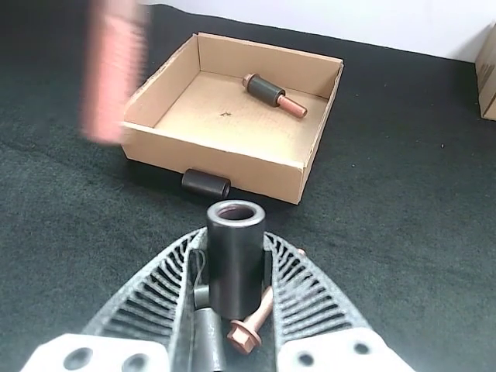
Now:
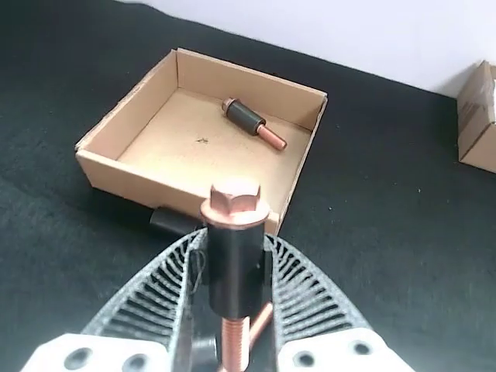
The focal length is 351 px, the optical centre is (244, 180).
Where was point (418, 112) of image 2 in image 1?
[437, 78]
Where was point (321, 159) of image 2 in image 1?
[341, 124]
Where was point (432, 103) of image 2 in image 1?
[450, 69]
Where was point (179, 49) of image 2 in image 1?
[200, 34]
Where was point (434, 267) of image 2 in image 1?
[462, 213]
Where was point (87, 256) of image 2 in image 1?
[125, 216]
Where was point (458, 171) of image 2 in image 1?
[481, 127]
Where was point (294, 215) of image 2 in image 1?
[319, 174]
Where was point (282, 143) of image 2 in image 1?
[302, 110]
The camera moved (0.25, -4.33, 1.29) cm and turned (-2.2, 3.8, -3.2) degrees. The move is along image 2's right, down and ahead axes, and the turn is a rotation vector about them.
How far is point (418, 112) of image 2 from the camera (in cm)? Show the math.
Match in image 1: (437, 78)
Lens distortion: small
With the camera's turn undone = (437, 78) rotated by (2.2, -3.8, 3.2) degrees = (415, 77)
Shift in y = 77 - 112 = -35 px
Pixels from centre = 77 - 180 = -103 px
Depth = (focal length · move down - pixels from centre · move ahead) / shift = (351 · (-4.33) - (-103) · 1.29) / (-35) = (-1519.83 - (-132.87)) / (-35) = -1386.96 / (-35) = 39.6 cm
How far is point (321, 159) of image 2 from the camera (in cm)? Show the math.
Match in image 1: (341, 124)
Lens distortion: small
With the camera's turn undone = (341, 124) rotated by (2.2, -3.8, 3.2) degrees = (320, 116)
Shift in y = 116 - 159 = -43 px
Pixels from centre = 116 - 180 = -64 px
Depth = (focal length · move down - pixels from centre · move ahead) / shift = (351 · (-4.33) - (-64) · 1.29) / (-43) = (-1519.83 - (-82.56)) / (-43) = -1437.27 / (-43) = 33.4 cm
